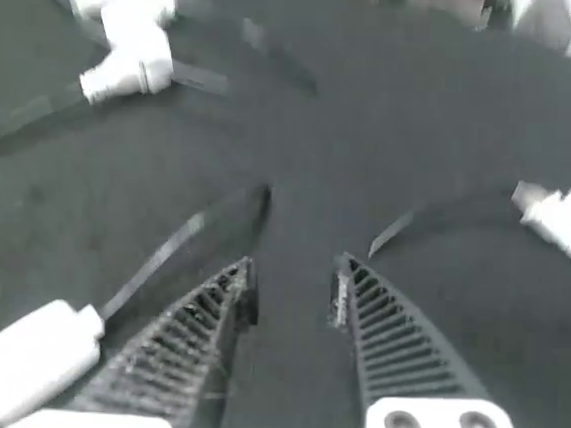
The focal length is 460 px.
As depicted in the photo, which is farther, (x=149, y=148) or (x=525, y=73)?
(x=525, y=73)

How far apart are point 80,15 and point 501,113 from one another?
0.299 metres

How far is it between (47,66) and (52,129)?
2.03 inches

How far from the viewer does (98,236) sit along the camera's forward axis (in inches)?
9.70

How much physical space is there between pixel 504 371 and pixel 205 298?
191mm

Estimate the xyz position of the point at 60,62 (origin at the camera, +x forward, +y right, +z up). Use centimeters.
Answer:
(30.1, -14.6, 9.8)

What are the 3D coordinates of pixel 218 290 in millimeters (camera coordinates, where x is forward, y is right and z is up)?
(106, -16, -18)

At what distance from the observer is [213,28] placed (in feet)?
1.067

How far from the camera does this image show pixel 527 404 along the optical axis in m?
0.223

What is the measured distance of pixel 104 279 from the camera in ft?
0.771

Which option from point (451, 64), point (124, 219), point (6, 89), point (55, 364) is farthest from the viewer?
point (451, 64)

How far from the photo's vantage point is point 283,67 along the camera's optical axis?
1.036ft

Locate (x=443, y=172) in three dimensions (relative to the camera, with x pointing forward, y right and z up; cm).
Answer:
(29.1, 10.1, 2.6)

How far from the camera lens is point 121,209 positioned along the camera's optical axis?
0.255m

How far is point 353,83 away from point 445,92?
0.214 ft

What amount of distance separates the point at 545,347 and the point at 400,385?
198 millimetres

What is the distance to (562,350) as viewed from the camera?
9.42 inches

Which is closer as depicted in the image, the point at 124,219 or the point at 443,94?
the point at 124,219

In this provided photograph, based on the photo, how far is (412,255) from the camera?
26.0 centimetres

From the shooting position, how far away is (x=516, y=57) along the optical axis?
34.4 cm

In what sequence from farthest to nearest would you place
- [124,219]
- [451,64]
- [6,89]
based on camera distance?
1. [451,64]
2. [6,89]
3. [124,219]

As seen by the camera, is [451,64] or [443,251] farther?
[451,64]

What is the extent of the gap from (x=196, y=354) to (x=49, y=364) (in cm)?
13.6
